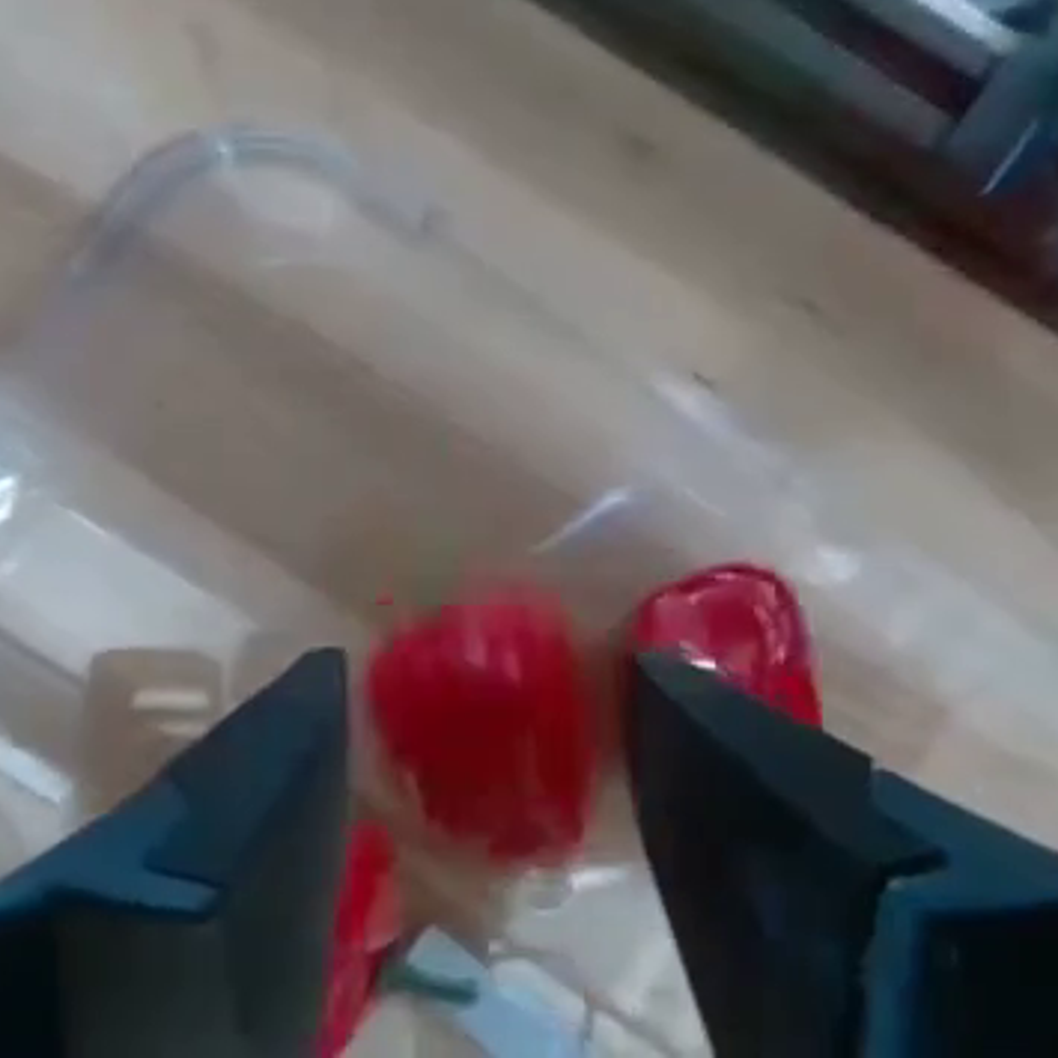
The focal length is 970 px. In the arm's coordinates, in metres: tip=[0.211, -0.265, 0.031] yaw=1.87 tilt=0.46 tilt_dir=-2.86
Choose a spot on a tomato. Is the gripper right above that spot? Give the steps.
Tomato: at (484, 713)
Going straight down, the gripper lands at: (483, 677)
Gap right in the picture: about -0.001 m
Gap up in the picture: about -0.005 m
Picture right, in the arm's axes = (cos(yaw), sin(yaw)) = (cos(1.87), sin(1.87)) = (-0.295, 0.956)
Picture up, in the arm's axes = (-sin(yaw), cos(yaw)) = (-0.956, -0.295)
Move = gap right * picture right + gap up * picture up = -0.001 * (-0.295, 0.956) + (-0.005) * (-0.956, -0.295) = (0.005, 0.001) m
New position = tip + move = (0.211, -0.265) + (0.005, 0.001) = (0.216, -0.264) m
Distance to move = sqrt(0.005^2 + 0.001^2) = 0.005 m
Lined up (within 0.02 m)? 0.005 < 0.02, so yes
